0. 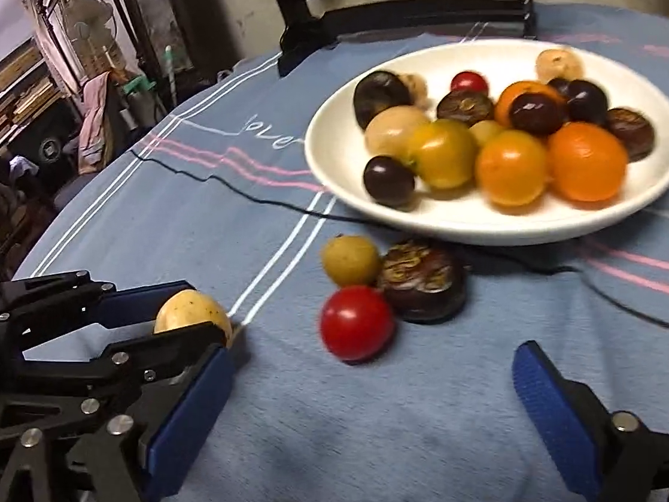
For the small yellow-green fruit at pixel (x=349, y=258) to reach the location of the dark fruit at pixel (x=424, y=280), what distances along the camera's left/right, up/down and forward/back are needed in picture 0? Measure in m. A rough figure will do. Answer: 0.03 meters right, 0.01 meters down, 0.02 meters back.
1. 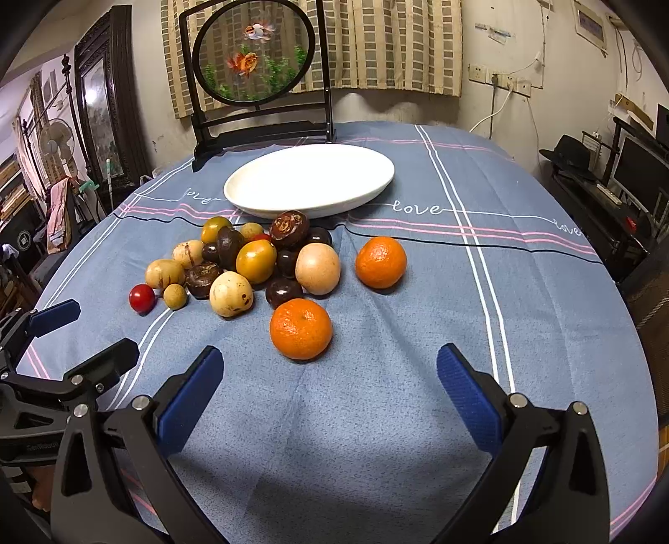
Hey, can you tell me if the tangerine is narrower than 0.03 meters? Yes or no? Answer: No.
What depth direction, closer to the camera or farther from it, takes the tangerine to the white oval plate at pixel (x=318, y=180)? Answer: Farther.
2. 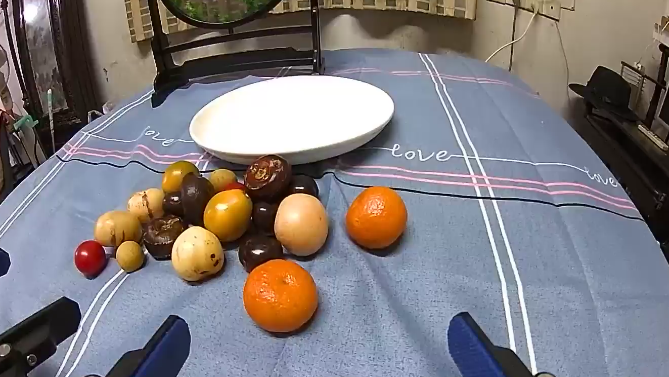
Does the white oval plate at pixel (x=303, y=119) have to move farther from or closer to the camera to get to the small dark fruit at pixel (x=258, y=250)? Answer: Closer.
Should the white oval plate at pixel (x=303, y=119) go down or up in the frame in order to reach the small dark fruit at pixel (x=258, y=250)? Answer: Down.
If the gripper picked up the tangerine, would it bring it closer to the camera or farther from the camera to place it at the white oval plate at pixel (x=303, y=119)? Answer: Farther.
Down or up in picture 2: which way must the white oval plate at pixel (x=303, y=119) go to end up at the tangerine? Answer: Down.
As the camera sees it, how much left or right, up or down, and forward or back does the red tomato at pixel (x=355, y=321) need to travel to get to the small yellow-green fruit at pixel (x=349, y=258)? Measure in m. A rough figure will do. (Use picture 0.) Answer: 0.00 meters left, 0.02 meters up, 0.03 meters forward.
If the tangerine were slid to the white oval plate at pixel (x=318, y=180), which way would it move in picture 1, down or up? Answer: Up.
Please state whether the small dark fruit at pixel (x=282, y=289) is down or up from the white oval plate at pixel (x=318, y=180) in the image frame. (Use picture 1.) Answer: Down.
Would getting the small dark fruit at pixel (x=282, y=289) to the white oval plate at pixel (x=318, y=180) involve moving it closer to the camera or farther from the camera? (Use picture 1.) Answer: Farther.
